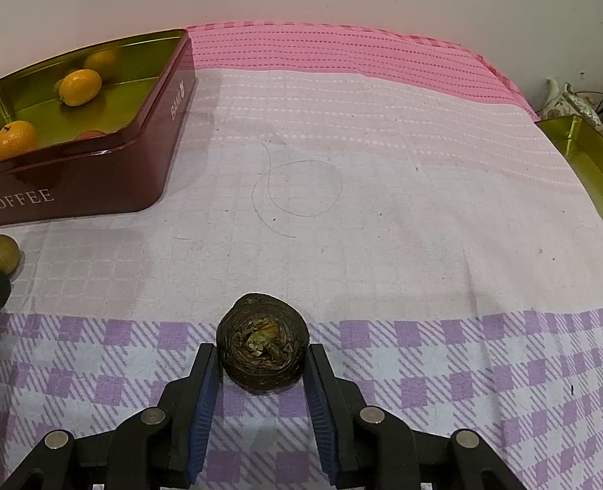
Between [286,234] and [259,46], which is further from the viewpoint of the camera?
[259,46]

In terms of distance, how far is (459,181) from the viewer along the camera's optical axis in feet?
0.672

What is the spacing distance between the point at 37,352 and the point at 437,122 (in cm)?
31.7

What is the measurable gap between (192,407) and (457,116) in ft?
1.014

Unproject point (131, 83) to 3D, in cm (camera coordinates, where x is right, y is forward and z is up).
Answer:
(-15.6, 25.4, 16.0)

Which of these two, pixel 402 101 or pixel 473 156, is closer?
pixel 473 156

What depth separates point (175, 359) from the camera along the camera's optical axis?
11.9cm

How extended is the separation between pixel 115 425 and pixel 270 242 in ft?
0.360

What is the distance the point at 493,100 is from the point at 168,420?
411 mm

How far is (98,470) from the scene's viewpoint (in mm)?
53

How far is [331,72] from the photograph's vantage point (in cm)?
28.2

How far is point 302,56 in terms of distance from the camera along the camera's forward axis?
0.306m

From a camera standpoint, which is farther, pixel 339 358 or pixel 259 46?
pixel 259 46

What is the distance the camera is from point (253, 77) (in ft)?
0.863

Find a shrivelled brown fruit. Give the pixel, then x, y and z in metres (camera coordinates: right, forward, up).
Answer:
(263, 348), at (-0.013, 0.107, -0.035)

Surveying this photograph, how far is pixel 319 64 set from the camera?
293 millimetres

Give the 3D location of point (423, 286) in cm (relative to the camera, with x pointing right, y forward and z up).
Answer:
(6.1, 15.2, -1.9)

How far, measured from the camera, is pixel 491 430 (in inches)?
4.40
